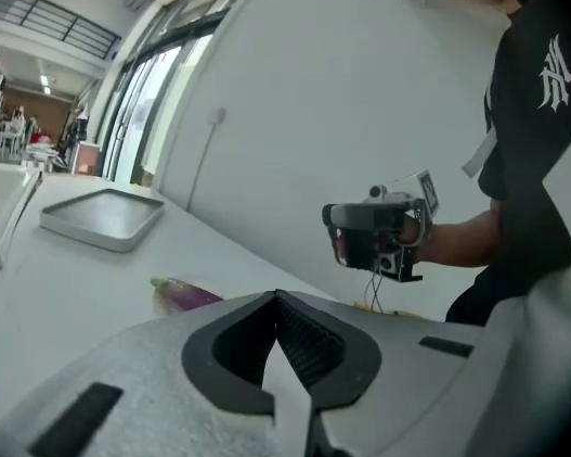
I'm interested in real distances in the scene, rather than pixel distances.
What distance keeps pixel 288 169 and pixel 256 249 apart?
0.392 m

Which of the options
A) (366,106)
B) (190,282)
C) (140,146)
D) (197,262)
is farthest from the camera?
(140,146)

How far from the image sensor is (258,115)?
68.6 centimetres

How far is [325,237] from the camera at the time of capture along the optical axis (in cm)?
69.6

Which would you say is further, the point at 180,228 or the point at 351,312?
the point at 180,228

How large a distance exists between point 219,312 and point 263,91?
37.24 inches

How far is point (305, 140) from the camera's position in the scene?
66.8 centimetres

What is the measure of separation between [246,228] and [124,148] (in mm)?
2356

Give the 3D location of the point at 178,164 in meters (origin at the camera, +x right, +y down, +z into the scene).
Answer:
(-0.627, -0.368, 0.796)

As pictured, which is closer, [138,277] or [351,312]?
[351,312]

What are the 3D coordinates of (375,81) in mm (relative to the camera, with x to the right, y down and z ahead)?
(461, -688, 570)

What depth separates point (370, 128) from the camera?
2.010 ft

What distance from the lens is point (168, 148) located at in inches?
31.39

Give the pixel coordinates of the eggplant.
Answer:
(183, 294)

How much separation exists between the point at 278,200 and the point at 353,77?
71.8 cm

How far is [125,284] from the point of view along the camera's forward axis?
8.34 inches

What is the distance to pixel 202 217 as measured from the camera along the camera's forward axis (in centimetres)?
79.7

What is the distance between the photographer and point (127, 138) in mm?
1415
